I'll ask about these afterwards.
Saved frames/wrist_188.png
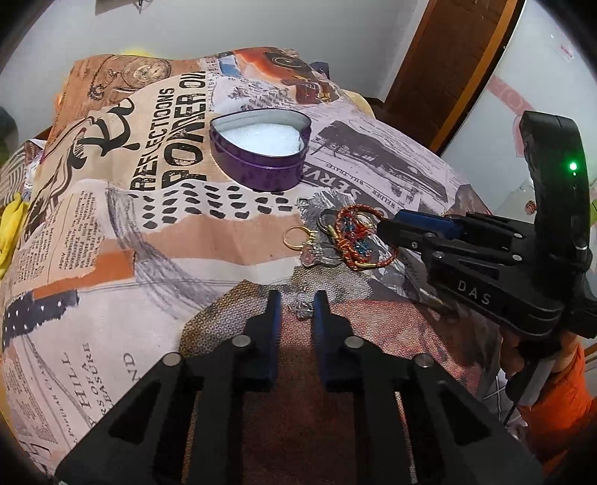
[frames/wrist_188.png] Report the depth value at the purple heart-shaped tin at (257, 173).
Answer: 6.8 inches
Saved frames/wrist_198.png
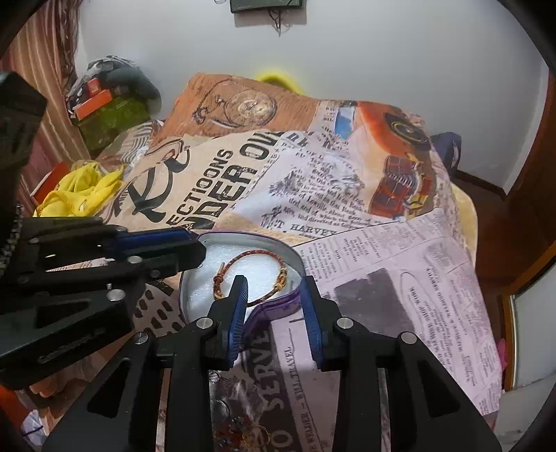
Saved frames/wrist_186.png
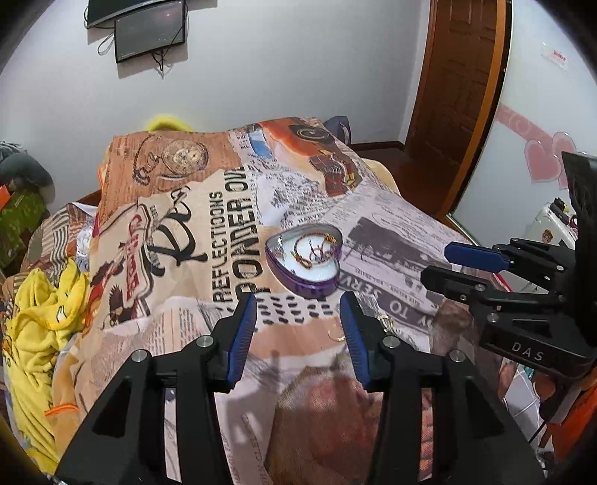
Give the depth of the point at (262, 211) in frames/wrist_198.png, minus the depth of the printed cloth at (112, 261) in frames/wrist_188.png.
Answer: 5.3 inches
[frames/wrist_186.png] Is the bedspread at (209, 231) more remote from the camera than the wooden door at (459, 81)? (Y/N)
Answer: N
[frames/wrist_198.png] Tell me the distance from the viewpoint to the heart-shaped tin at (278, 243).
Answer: 6.9 inches
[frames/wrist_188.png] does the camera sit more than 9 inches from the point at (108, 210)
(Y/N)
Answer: N
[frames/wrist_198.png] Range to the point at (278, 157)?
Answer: 10.9 inches
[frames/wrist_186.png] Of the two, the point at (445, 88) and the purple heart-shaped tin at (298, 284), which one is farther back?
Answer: the point at (445, 88)
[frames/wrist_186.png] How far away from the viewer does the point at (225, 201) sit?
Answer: 14.4 inches
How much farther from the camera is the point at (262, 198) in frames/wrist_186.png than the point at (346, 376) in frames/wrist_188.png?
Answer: 12.3 inches
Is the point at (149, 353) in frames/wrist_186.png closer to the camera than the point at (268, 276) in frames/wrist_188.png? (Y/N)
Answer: Y
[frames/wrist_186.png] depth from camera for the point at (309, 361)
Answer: 7.9 inches
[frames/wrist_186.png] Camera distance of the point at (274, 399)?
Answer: 6.1 inches
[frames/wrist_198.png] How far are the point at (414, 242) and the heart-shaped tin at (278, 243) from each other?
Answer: 6.0 inches
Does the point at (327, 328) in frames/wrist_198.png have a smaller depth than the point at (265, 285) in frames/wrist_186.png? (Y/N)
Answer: Y
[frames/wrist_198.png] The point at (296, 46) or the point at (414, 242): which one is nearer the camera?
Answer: the point at (414, 242)
